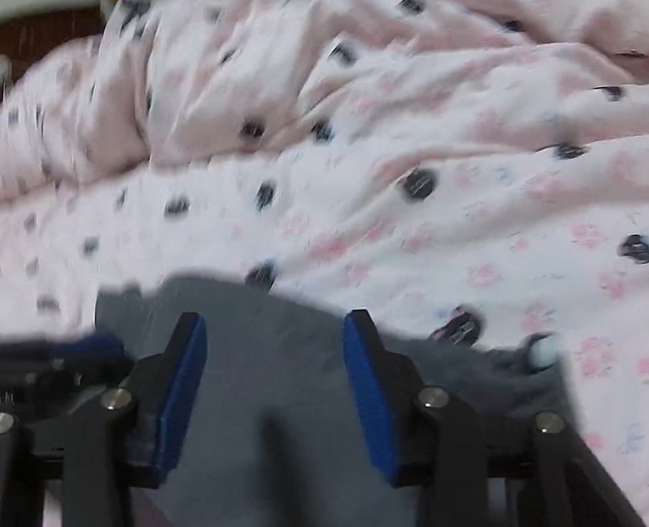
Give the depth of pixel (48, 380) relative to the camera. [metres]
0.162 m
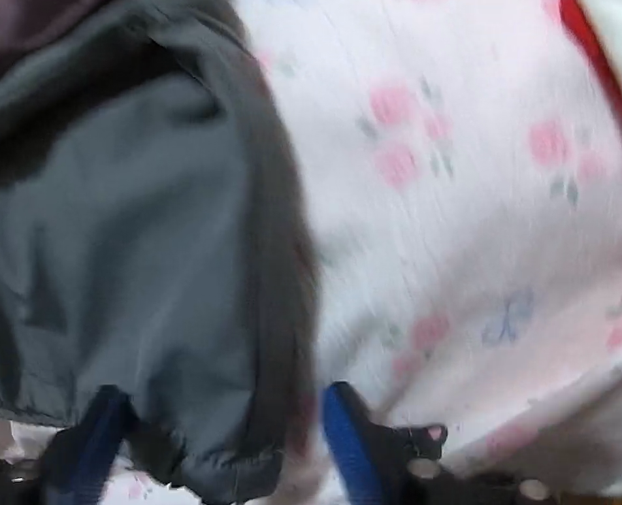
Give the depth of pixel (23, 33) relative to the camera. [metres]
0.137 m
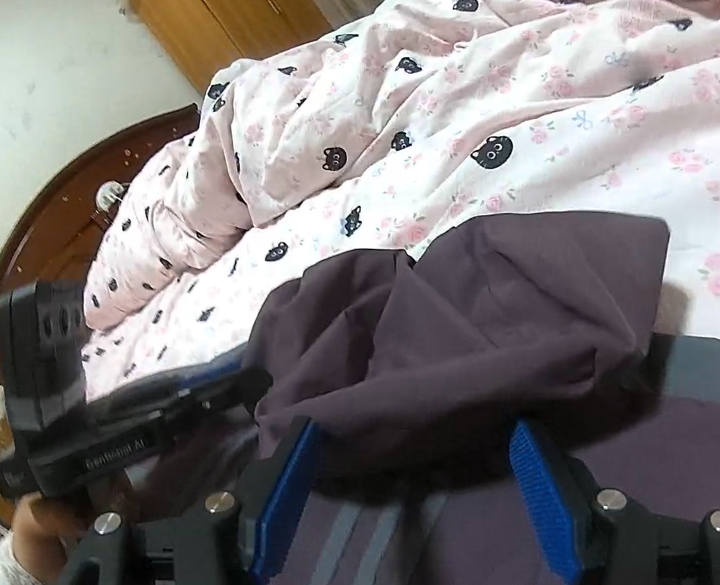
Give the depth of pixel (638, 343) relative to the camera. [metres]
0.103 m
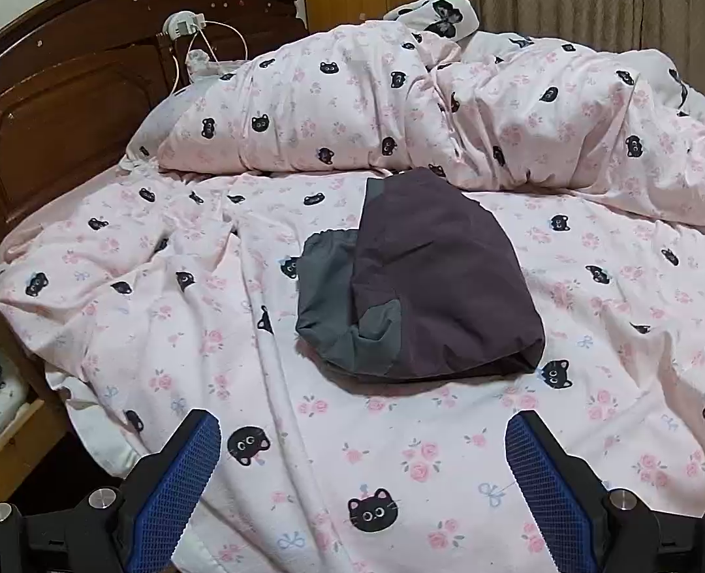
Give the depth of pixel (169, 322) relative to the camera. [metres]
0.340 m
